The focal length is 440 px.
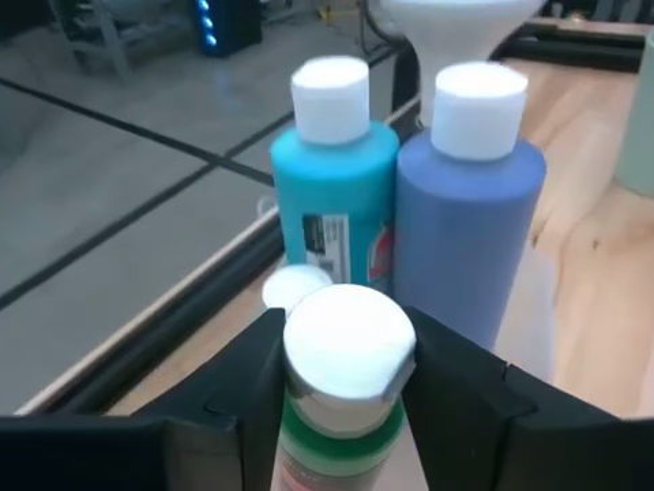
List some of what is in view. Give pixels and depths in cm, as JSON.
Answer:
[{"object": "blue-violet bottle", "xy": [468, 184], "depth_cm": 14.4}, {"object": "teal bottle", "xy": [335, 179], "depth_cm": 15.6}, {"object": "green bottle", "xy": [338, 411], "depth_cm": 8.6}]

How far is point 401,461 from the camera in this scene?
0.21 metres

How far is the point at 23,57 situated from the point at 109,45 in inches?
56.92

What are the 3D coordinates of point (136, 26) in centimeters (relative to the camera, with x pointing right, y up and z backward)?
(-139.0, 159.7, -315.5)

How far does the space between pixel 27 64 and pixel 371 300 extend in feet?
14.98

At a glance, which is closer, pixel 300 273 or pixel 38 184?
pixel 300 273

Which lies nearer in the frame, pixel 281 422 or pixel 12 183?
pixel 281 422

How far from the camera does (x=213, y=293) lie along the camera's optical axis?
0.963ft

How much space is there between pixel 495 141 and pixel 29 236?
7.006ft

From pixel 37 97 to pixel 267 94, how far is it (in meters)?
1.74

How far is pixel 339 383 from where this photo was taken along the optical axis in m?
0.08

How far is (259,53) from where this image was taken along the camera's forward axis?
10.773 feet

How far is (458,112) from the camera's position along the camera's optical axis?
13.8cm

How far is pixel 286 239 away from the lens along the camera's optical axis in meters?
0.19

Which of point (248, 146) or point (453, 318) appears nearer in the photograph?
point (453, 318)

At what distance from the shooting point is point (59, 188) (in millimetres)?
2083

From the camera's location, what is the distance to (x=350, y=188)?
0.519 ft

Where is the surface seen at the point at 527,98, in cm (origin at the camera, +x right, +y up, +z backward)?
(22.1, 16.2, -49.7)
